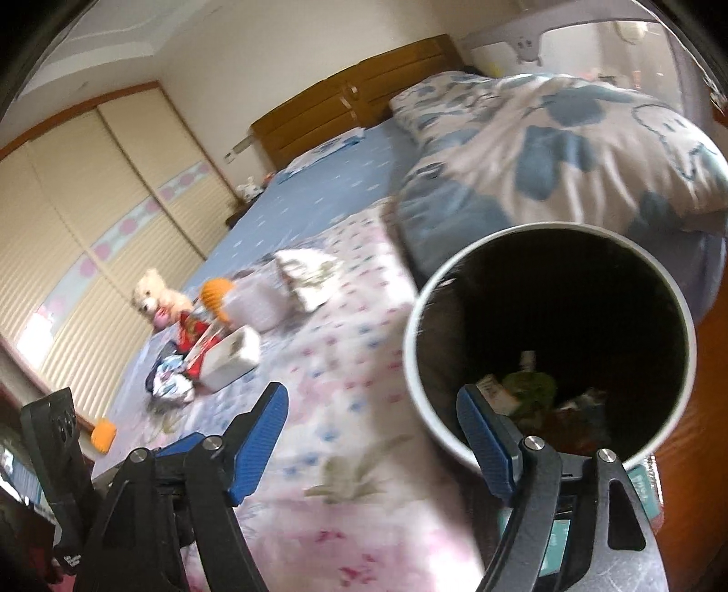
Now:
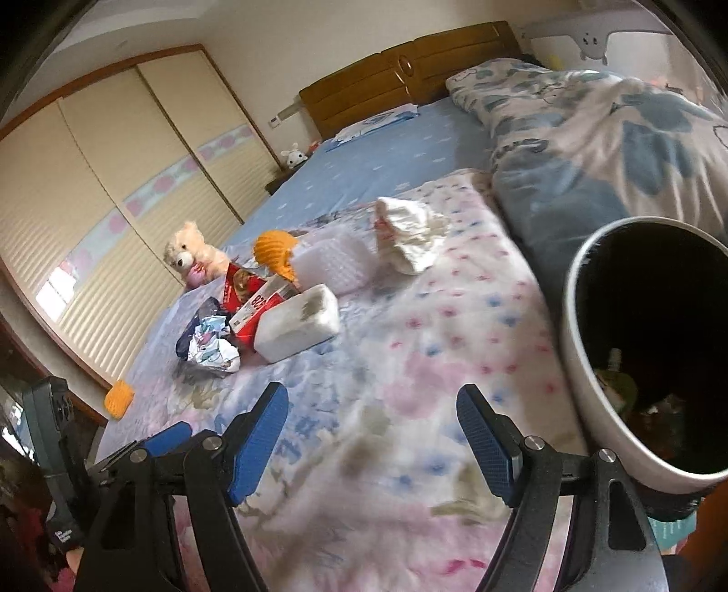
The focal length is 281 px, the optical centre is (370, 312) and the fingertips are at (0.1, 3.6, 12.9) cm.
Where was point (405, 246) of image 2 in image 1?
[302, 289]
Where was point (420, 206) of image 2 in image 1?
[316, 251]
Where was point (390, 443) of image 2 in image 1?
[282, 444]
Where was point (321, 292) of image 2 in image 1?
[243, 332]
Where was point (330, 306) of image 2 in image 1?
[250, 343]
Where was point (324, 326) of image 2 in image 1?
[245, 360]
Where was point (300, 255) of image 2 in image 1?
[228, 303]
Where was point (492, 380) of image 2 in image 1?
[353, 393]
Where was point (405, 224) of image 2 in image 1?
[299, 271]
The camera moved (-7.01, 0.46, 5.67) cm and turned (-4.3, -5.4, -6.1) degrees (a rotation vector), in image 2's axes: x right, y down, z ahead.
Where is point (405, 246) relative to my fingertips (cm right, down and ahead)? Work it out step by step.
Match in image 1: (302, 289)
Lens distortion: small
Without the rotation = (302, 289) rotated by (4.3, 5.4, 6.1) degrees = (333, 263)
Shift in x = 333 - 405 = -72 px
Pixels from centre = 333 - 370 = -37 px
Depth = (focal length * move right - pixels from centre * move ahead) / shift = (281 * (-7.01) - (-37) * 5.67) / (-72) = (-1969.81 - (-209.79)) / (-72) = -1760.02 / (-72) = 24.4 cm
Right of the camera ≈ 3.1 cm
Down from the camera ≈ -5.9 cm
Offset = (right, down, depth) - fingertips = (3.1, -5.9, 24.4) - (0.1, 3.6, 12.9) = (3.0, -9.5, 11.5) cm
Would the fingertips close on that exact spot? no
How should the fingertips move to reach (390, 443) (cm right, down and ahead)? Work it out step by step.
Match in image 1: (282, 444)
Lens distortion: too large to triangulate
Depth ≈ 15.1 cm
Right of the camera ≈ 1.2 cm
Down from the camera ≈ 7.6 cm
Offset = (right, down, depth) - fingertips = (1.2, 7.6, 15.1) - (0.1, 3.6, 12.9) = (1.1, 4.0, 2.2) cm
Would the fingertips close on that exact spot? no
